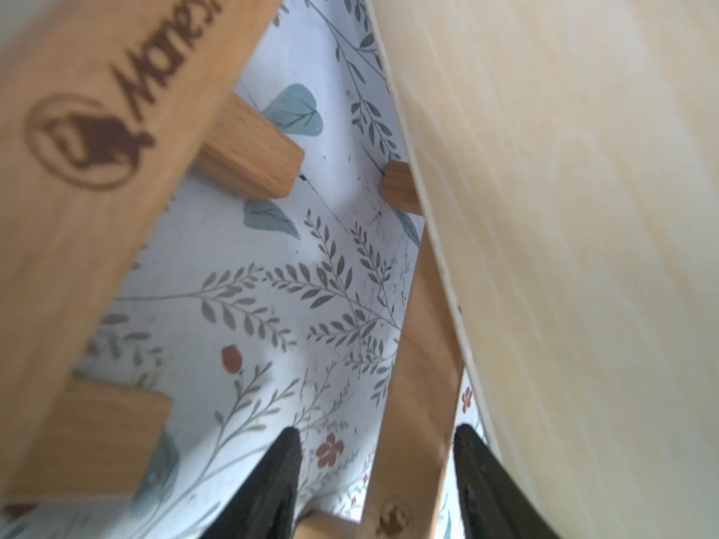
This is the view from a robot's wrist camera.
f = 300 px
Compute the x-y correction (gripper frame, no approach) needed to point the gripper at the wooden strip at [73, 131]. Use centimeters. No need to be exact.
Left: 5 cm / up: 8 cm.
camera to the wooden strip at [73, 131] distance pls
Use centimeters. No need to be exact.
5 cm.
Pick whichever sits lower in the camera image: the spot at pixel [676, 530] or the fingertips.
The spot at pixel [676, 530].
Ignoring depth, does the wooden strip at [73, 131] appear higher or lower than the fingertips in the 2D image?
Higher.
